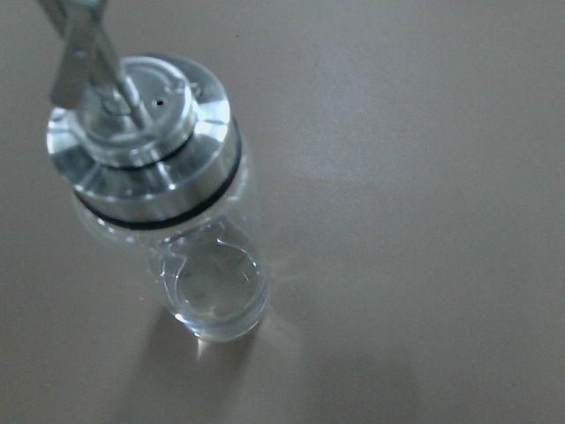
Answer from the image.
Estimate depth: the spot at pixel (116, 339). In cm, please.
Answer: Roughly 24.6 cm
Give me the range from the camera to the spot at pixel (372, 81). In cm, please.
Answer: Roughly 33.9 cm
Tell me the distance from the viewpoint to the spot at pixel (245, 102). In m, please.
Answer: Roughly 0.327 m
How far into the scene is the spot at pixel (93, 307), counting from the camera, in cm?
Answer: Roughly 25.4 cm
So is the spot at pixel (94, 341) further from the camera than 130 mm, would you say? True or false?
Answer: True
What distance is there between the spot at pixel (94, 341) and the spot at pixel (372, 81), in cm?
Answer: Roughly 28.0 cm
